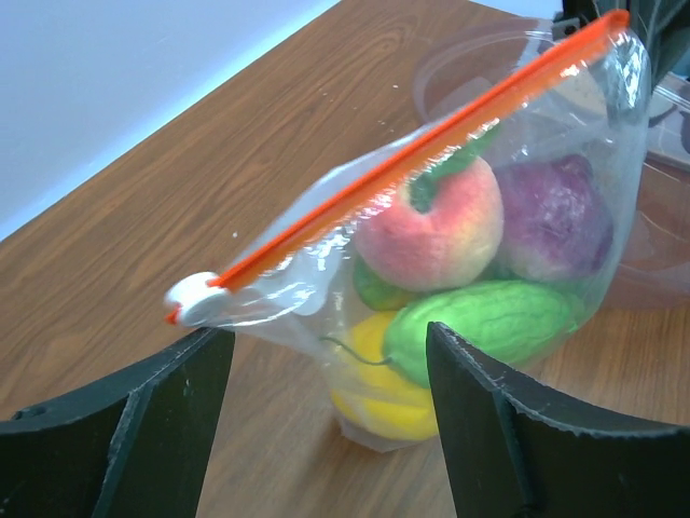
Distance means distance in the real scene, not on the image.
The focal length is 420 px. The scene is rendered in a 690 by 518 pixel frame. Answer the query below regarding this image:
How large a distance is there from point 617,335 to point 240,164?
18.43 inches

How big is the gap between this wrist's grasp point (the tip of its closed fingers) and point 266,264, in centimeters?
3.3

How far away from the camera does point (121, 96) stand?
1.688 feet

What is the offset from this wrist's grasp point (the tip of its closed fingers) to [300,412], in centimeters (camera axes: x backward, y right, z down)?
(-21.6, -3.7, 10.6)

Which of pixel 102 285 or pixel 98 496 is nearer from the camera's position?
pixel 98 496

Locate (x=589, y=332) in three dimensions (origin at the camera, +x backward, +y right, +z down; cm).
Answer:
(-41.9, 23.8, 7.1)

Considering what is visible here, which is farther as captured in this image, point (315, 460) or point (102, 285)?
point (102, 285)

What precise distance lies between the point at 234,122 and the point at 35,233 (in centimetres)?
27.6

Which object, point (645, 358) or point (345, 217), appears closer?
point (345, 217)

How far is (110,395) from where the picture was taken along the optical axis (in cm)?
8.2

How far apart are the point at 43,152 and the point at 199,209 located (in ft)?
0.586

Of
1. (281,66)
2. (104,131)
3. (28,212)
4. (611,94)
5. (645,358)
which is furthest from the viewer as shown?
(281,66)

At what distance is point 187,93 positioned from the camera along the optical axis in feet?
1.958

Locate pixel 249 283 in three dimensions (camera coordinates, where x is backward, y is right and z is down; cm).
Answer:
(-15.2, -3.7, 0.7)

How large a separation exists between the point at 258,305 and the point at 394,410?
0.364 ft

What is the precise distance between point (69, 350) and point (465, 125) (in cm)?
40.2

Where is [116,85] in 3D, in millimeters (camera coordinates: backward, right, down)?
(-503, -284, -213)

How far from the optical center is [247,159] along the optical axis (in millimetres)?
540

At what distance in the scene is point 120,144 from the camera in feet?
1.758

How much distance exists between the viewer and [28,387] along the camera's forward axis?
1.201ft

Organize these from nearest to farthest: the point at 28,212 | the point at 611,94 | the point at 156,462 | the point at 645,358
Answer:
the point at 156,462
the point at 611,94
the point at 645,358
the point at 28,212

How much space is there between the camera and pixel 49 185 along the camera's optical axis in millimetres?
483

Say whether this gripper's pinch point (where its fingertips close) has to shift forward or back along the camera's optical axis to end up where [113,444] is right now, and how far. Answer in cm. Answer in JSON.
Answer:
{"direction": "back", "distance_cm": 7.5}

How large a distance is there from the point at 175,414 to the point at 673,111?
0.784 meters

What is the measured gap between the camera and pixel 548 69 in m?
0.166

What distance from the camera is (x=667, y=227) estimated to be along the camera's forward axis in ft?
1.651

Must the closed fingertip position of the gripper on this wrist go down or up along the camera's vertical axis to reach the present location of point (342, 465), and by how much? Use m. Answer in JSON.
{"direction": "down", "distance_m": 0.141}
